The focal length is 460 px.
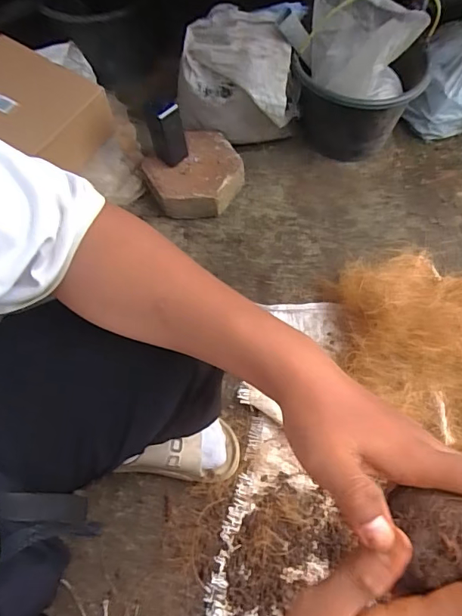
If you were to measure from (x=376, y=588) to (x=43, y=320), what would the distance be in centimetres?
37.1

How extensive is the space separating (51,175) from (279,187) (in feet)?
2.566

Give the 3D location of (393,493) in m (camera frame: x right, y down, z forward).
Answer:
(0.091, 0.103, 0.244)

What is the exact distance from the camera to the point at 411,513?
0.229m

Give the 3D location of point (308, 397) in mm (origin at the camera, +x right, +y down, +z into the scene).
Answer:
(46, 53, 265)

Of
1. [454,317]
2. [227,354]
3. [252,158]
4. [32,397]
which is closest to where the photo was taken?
[227,354]

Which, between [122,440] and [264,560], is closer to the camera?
[122,440]

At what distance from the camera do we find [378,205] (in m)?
1.019

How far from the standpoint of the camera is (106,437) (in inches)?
18.29

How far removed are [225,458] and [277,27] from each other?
80.1cm

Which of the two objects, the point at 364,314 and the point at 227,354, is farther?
the point at 364,314

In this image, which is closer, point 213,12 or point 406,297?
point 406,297

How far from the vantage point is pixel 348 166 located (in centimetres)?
107.0

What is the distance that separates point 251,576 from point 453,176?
95.2 centimetres

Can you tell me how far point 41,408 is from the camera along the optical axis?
1.498 feet

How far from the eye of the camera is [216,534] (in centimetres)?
72.3

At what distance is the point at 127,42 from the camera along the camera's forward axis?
42.10 inches

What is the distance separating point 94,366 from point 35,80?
71.6cm

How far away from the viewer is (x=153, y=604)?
0.692 meters

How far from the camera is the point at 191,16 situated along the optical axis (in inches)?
37.95

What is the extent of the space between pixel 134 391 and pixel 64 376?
2.72 inches

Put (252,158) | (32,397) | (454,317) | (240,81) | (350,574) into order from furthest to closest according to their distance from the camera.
1. (252,158)
2. (240,81)
3. (454,317)
4. (32,397)
5. (350,574)

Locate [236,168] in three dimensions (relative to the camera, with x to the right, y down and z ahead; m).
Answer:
(0.014, -0.299, 0.993)
